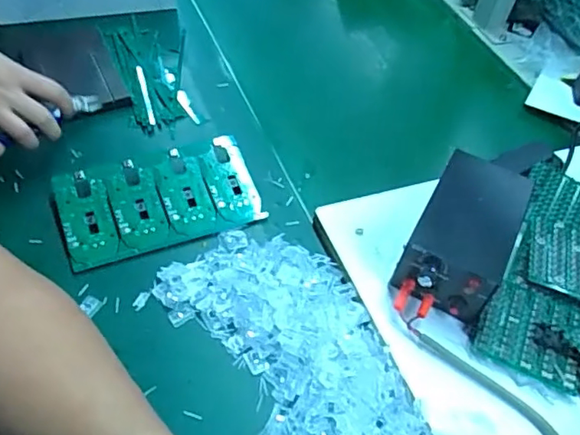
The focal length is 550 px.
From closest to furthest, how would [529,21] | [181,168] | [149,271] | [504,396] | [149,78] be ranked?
[504,396]
[149,271]
[181,168]
[149,78]
[529,21]

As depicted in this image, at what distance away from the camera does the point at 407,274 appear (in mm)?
490

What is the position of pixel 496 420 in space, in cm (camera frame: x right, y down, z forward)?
(16.4, 16.1, 44.1)

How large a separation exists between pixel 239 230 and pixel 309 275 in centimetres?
8.3

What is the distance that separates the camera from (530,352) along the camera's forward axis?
47.1 centimetres

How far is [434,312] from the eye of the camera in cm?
49.9

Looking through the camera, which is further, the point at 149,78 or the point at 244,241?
the point at 149,78

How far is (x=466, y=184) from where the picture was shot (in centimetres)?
51.1

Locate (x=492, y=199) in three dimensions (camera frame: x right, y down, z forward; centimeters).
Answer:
(18.4, -1.6, 50.3)

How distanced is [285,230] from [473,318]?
195 millimetres

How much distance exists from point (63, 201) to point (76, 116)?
0.397 feet

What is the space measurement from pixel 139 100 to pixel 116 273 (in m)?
0.226

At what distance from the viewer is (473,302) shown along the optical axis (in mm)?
475

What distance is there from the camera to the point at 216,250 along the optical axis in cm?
52.1

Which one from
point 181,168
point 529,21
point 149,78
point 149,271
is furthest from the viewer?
point 529,21

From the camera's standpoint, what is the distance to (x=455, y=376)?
46.5cm

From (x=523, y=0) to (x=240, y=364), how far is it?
0.706m

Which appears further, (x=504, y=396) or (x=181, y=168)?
(x=181, y=168)

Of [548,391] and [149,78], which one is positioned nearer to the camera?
[548,391]

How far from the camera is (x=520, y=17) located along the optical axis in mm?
852

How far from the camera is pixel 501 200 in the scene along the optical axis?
50.2cm

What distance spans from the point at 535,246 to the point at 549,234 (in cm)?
2.2

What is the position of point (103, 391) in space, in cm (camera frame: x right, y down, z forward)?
(-12.3, 11.5, 36.6)
